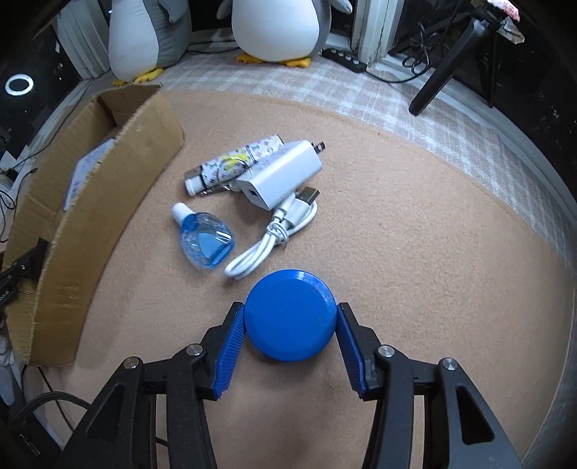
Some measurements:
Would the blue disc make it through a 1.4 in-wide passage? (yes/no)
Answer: No
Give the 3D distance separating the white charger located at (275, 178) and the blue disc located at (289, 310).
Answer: ~3 in
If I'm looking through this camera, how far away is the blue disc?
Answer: Somewhere near 4 in.
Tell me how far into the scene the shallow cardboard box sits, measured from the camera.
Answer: It's roughly 5 in from the lens.
